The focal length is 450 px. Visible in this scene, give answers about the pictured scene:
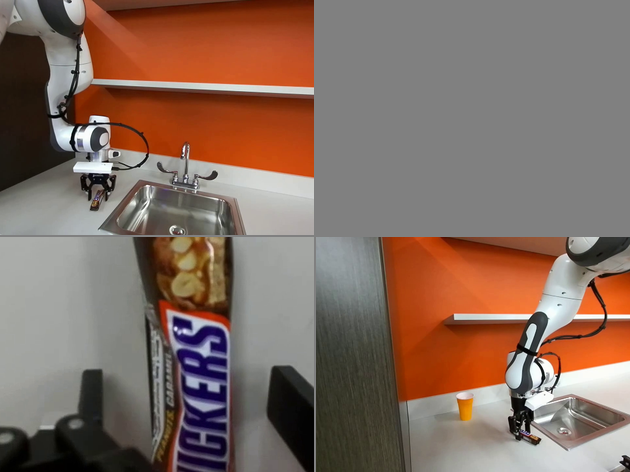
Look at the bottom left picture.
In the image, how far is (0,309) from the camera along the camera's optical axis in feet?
0.530

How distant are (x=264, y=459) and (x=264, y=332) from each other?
54 millimetres

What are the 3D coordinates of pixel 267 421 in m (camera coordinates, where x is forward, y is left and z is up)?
(0.185, -0.044, -0.027)

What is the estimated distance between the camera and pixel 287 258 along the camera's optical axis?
0.167 m

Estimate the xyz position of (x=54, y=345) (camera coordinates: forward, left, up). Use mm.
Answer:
(168, 39, 4)

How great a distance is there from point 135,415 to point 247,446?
0.048m

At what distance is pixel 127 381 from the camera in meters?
0.174

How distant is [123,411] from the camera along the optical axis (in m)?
0.178

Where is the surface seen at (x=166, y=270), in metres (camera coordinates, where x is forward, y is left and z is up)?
(0.138, -0.003, 0.026)

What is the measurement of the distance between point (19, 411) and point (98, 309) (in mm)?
52

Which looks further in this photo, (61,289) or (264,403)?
(264,403)

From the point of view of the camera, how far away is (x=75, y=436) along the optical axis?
0.379 feet

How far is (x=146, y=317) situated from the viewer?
154mm

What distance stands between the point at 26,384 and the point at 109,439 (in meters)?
0.069

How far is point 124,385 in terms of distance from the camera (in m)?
0.175

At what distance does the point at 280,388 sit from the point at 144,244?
6.9 cm

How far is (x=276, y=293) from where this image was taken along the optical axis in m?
0.170

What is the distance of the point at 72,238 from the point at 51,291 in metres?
0.021

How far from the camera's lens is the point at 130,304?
0.166m

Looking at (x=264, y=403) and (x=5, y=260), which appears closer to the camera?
(x=5, y=260)
